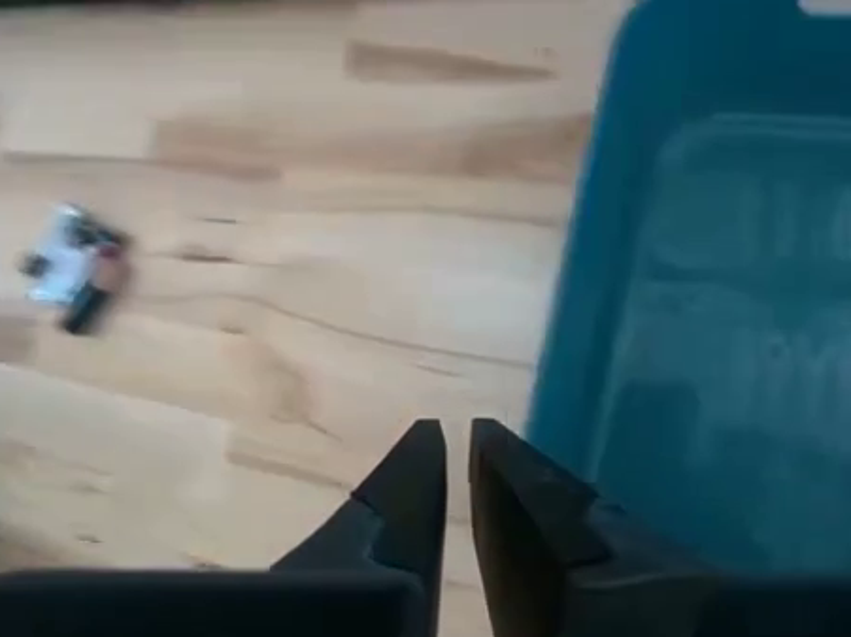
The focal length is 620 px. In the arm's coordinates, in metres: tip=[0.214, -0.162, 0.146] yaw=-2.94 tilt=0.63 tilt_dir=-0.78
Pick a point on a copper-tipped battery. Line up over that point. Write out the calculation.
Copper-tipped battery: at (108, 279)
Going straight down, the gripper lands at: (563, 445)
Offset right in the picture ~ -0.242 m
Offset up in the picture ~ 0.089 m
Picture right, in the arm's axes = (cos(yaw), sin(yaw)) = (cos(-2.94), sin(-2.94)) = (-0.980, -0.200)
Picture up, in the arm's axes = (-sin(yaw), cos(yaw)) = (0.200, -0.980)
Move = offset right * picture right + offset up * picture up = -0.242 * (-0.980, -0.200) + 0.089 * (0.200, -0.980) = (0.255, -0.039) m
Goal = tip + move = (0.214, -0.162) + (0.255, -0.039) = (0.469, -0.201) m
Distance to move = sqrt(0.255**2 + (-0.039)**2) = 0.258 m
Already lined up (within 0.02 m)? 0.258 >= 0.02, so no
